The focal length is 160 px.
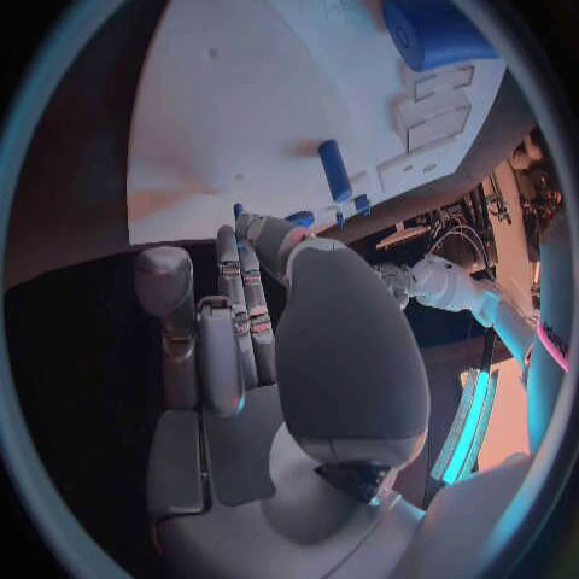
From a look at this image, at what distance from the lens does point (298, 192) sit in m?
0.185

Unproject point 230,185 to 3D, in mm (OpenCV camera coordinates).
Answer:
(-48, -72, 128)

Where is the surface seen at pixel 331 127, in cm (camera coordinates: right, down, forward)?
(3.4, -9.6, 9.7)

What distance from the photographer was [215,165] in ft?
0.327

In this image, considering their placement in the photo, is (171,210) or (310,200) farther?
(310,200)

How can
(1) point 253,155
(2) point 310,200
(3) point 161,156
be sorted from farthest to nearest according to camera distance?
(2) point 310,200 > (1) point 253,155 > (3) point 161,156

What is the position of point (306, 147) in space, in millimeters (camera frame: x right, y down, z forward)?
(17, -91, 114)

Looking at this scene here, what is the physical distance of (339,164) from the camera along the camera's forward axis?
0.338ft

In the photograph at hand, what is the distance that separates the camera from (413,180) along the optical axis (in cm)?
20.7

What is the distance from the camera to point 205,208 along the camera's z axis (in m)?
0.146

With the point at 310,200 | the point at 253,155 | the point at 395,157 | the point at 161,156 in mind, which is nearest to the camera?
the point at 161,156

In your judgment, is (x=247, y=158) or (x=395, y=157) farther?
(x=395, y=157)

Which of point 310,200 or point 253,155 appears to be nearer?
point 253,155

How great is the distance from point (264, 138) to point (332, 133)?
0.176 feet

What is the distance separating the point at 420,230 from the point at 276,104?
1761 millimetres

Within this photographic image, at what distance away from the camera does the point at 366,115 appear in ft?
0.285

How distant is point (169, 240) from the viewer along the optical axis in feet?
0.571

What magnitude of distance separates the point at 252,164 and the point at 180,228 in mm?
109

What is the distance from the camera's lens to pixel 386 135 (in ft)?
0.365

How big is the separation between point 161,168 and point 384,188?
29.3 centimetres

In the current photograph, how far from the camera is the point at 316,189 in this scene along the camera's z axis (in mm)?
193

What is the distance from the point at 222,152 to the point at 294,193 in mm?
109

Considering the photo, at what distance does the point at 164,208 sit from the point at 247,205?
8.9 cm
